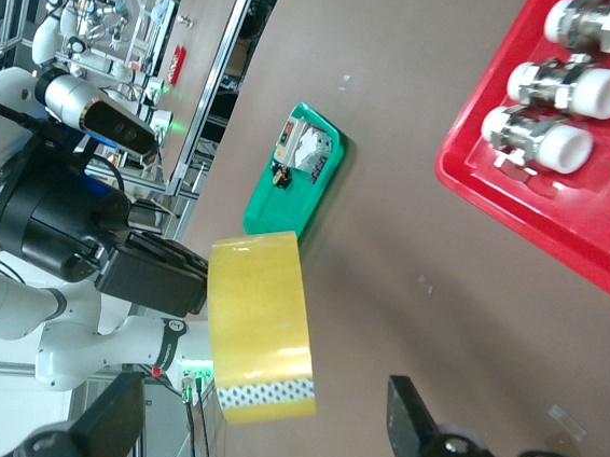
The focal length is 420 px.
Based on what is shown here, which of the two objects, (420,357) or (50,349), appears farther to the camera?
(50,349)

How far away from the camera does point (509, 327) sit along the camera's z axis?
0.423m

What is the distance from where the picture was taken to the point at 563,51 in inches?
17.41

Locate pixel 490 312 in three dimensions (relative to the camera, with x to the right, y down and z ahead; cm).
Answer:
(19.8, 8.9, 44.5)

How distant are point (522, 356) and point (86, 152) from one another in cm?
42.6

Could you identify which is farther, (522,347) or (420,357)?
(420,357)

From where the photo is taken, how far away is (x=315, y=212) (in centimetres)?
81.3

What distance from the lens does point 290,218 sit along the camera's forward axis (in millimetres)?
890

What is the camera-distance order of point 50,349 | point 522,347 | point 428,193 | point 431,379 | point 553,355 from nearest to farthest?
point 553,355 → point 522,347 → point 431,379 → point 428,193 → point 50,349

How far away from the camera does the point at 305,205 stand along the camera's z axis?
2.644 feet

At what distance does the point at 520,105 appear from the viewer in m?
0.434

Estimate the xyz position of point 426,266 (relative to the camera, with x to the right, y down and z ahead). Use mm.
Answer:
(155, 49, 537)

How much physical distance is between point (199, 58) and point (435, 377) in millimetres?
2210

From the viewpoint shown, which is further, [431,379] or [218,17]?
[218,17]

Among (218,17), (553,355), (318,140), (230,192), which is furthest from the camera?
(218,17)

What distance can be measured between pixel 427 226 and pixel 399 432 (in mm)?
447

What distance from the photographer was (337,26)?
929 mm

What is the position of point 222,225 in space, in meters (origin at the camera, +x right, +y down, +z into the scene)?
(-0.252, -0.008, 1.274)

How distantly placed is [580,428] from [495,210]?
213mm

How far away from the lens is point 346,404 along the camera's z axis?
0.602 m

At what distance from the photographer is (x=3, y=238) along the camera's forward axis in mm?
263

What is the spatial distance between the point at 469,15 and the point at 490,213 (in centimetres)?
31.0

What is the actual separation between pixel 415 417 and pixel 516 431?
34.8 cm
